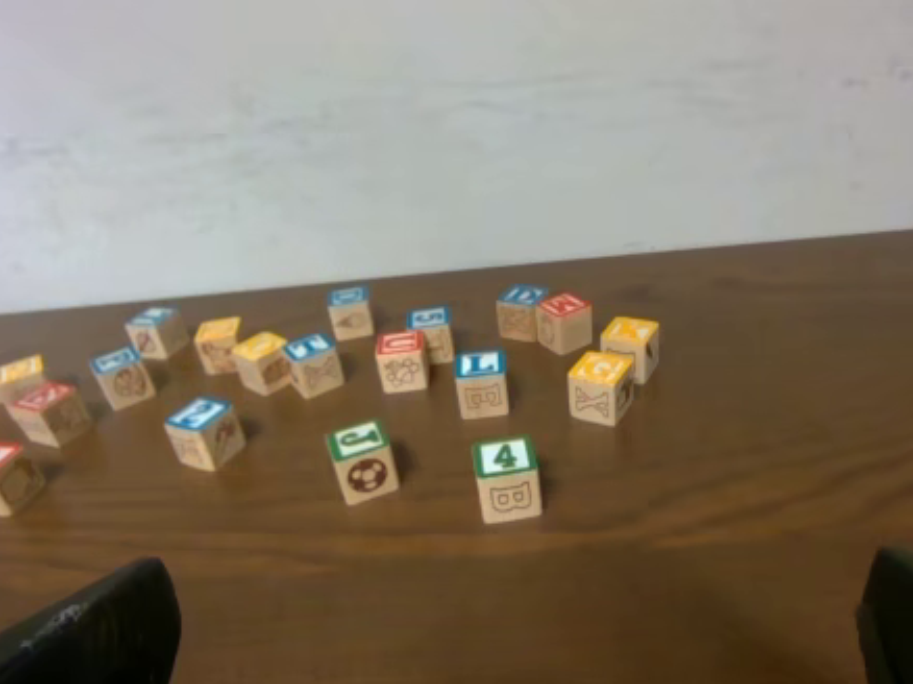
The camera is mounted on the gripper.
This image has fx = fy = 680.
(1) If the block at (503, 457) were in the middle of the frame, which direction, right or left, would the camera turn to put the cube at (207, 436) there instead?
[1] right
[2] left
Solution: [2]
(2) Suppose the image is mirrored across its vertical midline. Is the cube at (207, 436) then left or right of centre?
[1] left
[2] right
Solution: [2]
